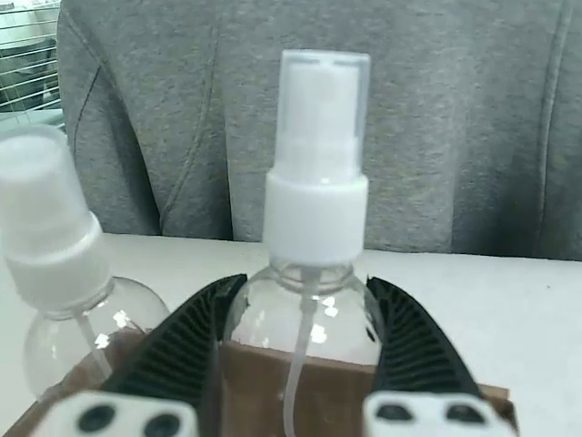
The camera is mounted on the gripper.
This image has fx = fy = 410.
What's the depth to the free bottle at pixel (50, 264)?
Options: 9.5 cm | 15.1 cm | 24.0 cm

9.5 cm

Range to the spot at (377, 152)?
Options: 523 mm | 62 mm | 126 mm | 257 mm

257 mm

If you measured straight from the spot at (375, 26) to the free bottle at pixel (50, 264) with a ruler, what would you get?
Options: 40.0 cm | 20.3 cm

20.3 cm

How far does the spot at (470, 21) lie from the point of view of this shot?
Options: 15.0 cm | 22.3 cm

22.3 cm

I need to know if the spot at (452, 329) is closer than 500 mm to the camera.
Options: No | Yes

Yes

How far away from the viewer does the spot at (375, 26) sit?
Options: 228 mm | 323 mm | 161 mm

228 mm

